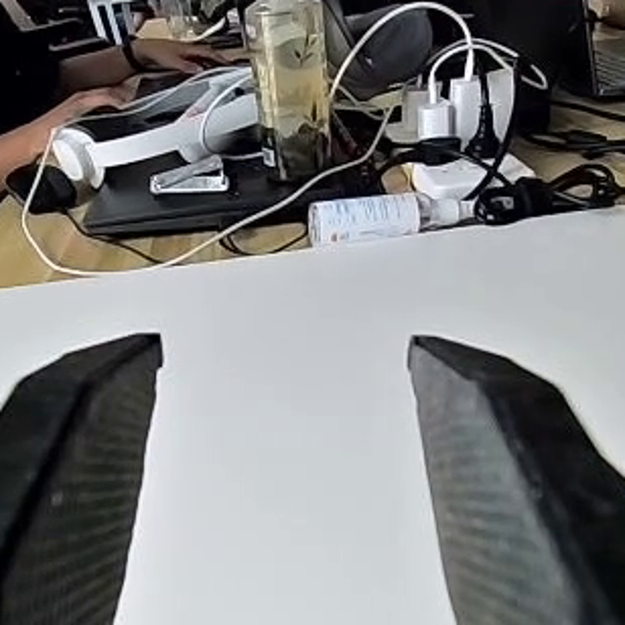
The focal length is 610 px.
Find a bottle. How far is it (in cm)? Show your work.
Pixel: (283, 23)
Opposite edges: (257, 72), (325, 68)
Size in the image = sqrt((325 - 257)**2 + (72 - 68)**2) = 68 px
Physical size ~ 6.0 cm
Distance from the camera = focal length * physical size / size in the image = 610 * 6.0 / 68 = 53.8 cm
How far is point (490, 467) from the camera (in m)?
0.068
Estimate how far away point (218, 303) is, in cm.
45.4
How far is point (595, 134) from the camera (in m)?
0.657
